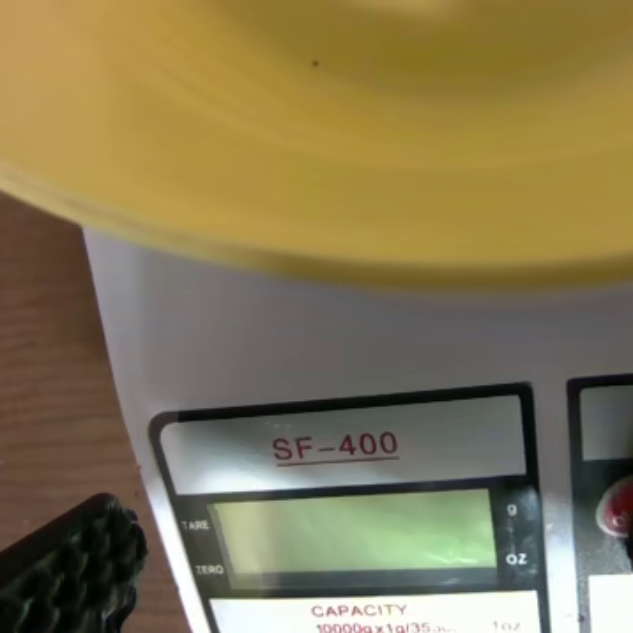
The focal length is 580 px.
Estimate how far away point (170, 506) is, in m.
0.109
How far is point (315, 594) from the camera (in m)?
0.111
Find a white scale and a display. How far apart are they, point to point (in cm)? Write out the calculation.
White scale: pixel (350, 412), depth ≈ 9.8 cm
Display: pixel (402, 531), depth ≈ 10.4 cm
Offset in the image plane ≈ 2.4 cm
Depth offset = 10.4 - 9.8 = 0.6 cm
Total distance = √(offset in the image plane² + depth offset²) = √(2.4² + 0.6²) = 2.5 cm
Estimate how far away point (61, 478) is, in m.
0.135
